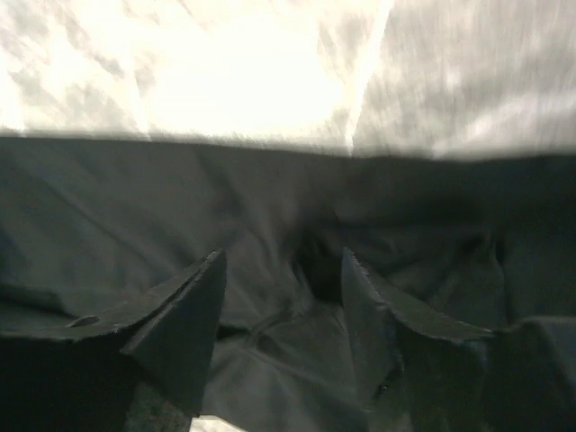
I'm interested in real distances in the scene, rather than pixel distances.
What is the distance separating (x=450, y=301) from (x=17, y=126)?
0.318m

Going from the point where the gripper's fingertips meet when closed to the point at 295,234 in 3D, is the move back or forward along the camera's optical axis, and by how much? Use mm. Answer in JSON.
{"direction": "forward", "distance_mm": 60}

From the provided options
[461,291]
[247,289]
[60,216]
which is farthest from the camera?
[60,216]

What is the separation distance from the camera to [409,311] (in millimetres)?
83

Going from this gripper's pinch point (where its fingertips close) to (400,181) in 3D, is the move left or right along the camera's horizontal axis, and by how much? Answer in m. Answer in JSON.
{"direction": "right", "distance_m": 0.061}

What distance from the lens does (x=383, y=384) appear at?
0.249 ft

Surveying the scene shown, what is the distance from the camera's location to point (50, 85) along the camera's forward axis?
0.782 feet

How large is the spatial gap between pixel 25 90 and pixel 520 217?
1.057 ft

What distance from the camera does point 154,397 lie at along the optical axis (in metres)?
0.076

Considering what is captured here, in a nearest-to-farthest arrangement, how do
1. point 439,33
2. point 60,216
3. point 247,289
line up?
point 439,33 < point 247,289 < point 60,216

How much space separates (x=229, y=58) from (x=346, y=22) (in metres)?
0.067

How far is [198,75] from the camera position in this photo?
20.6cm

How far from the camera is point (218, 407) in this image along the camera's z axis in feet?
0.875

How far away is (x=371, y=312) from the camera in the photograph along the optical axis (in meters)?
0.088

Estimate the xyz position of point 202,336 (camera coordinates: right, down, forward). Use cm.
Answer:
(-3.0, 3.9, 11.3)

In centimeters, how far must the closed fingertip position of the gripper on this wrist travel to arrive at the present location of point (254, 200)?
7.1

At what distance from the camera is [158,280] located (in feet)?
0.832

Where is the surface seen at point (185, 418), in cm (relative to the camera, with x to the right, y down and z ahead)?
(-3.0, 5.6, 9.7)

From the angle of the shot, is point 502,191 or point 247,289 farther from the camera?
point 247,289

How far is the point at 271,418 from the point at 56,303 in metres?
0.206

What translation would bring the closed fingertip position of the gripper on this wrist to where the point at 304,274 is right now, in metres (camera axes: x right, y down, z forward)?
(0.011, 0.018, 0.066)

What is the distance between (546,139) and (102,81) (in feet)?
0.840

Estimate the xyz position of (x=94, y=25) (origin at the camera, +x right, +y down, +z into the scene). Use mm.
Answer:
(-124, -116, 216)

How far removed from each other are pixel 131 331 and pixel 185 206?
16.8 centimetres

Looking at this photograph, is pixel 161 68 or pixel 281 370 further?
pixel 281 370

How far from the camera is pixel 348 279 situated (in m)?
0.125

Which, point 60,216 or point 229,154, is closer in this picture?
point 229,154
